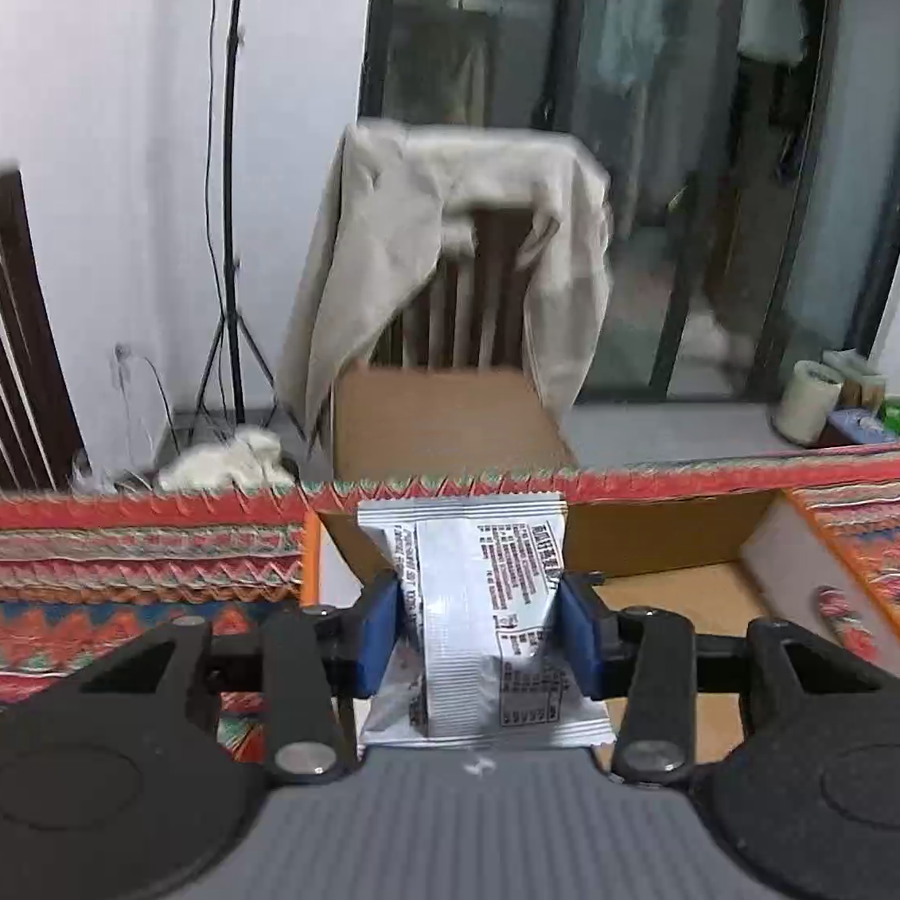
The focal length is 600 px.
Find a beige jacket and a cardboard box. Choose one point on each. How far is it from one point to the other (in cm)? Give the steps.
Beige jacket: at (396, 179), depth: about 93.0 cm
Cardboard box: at (400, 423), depth: about 95.3 cm
Difference across the image: about 41.3 cm
Depth difference = 95.3 - 93.0 = 2.3 cm
Total distance = sqrt(difference across the image^2 + depth difference^2) = sqrt(41.3^2 + 2.3^2) = 41.4 cm
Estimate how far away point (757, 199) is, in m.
2.093
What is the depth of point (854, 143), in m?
1.814
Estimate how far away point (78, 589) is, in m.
0.316
